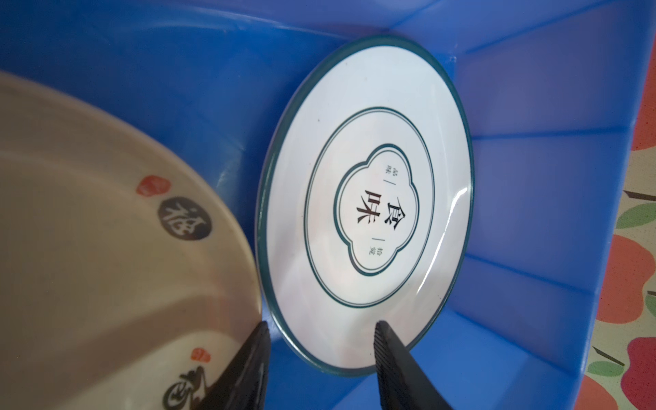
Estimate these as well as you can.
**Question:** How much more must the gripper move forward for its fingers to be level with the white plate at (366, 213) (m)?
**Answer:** about 0.058 m

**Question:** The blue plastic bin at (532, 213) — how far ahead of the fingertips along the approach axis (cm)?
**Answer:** about 7.7 cm

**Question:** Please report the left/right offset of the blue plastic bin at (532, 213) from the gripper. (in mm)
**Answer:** 149 mm to the right

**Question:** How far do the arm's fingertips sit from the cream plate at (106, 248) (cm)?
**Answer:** about 8.0 cm

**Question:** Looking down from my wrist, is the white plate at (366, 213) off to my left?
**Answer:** nope

